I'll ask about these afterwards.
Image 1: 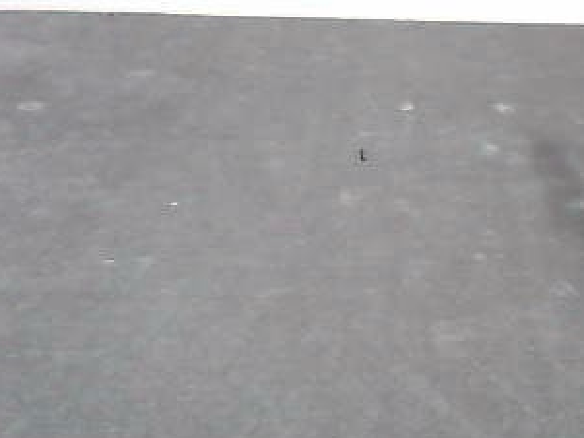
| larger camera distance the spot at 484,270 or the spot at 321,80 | the spot at 321,80 |
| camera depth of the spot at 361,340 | 36 centimeters |
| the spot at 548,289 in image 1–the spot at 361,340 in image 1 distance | 9 centimeters |
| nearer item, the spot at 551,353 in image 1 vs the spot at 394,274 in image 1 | the spot at 551,353 in image 1 |
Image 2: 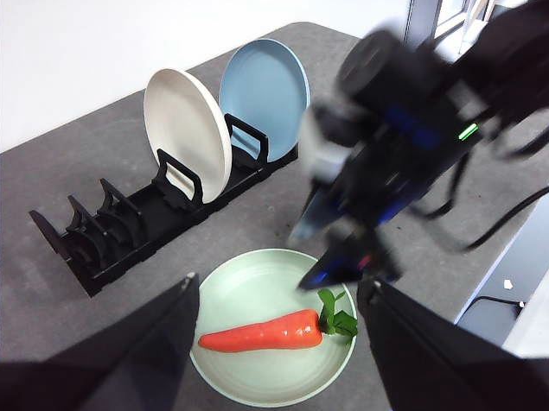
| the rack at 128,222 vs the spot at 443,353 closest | the spot at 443,353 |
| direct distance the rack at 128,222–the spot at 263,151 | 24 centimeters |
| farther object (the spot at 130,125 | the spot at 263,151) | the spot at 130,125 |
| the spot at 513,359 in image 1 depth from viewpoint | 34 centimeters |
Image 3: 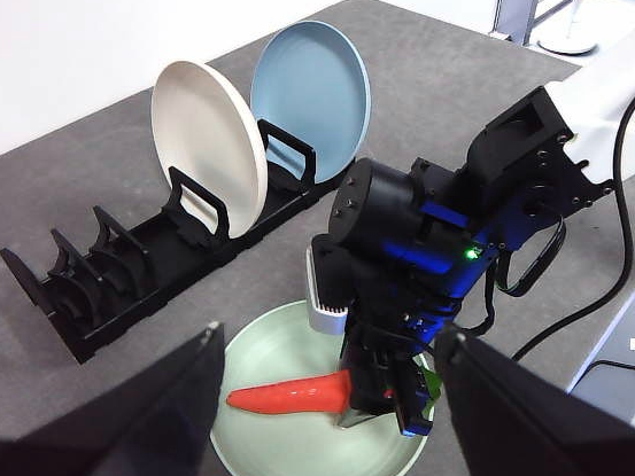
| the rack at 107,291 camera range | 56 centimeters |
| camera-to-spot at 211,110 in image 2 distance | 51 centimeters |
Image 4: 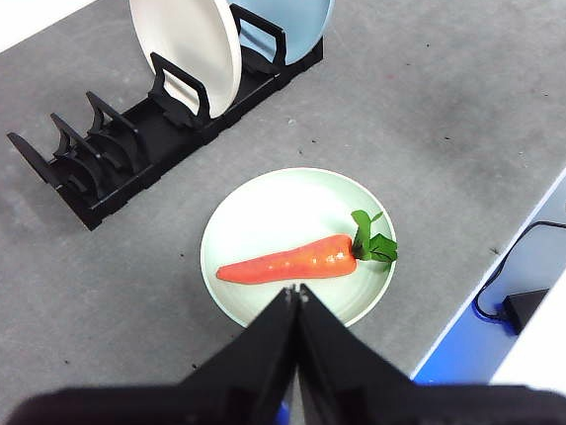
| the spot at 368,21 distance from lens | 70 centimeters |
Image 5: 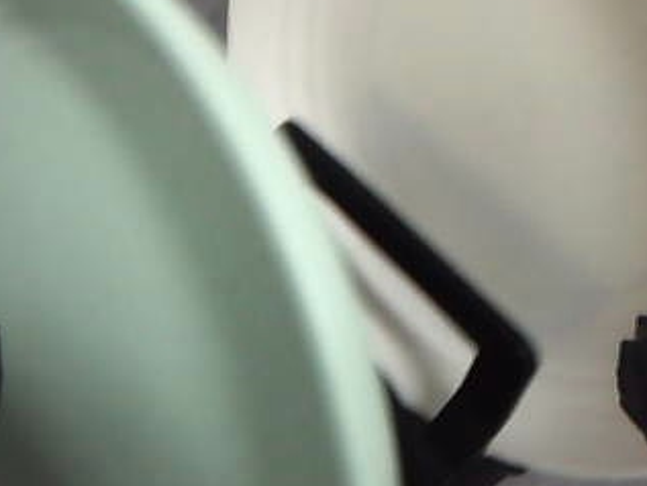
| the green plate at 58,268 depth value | 21 centimeters |
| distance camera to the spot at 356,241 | 31 centimeters |
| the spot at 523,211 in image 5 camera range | 28 centimeters |
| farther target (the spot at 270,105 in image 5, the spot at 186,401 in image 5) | the spot at 270,105 in image 5 |
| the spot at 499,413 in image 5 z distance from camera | 27 centimeters |
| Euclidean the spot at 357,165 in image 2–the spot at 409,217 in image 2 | 32 centimeters |
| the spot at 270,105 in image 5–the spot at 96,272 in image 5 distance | 14 centimeters |
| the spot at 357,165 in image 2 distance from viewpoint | 31 centimeters |
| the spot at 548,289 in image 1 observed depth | 39 centimeters |
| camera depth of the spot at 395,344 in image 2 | 10 centimeters |
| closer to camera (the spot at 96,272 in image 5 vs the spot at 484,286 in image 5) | the spot at 96,272 in image 5 |
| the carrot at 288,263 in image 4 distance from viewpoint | 45 centimeters |
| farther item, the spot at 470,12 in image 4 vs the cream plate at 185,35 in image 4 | the spot at 470,12 in image 4 |
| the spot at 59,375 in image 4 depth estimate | 44 centimeters |
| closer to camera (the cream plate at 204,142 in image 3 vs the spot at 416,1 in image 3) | the cream plate at 204,142 in image 3 |
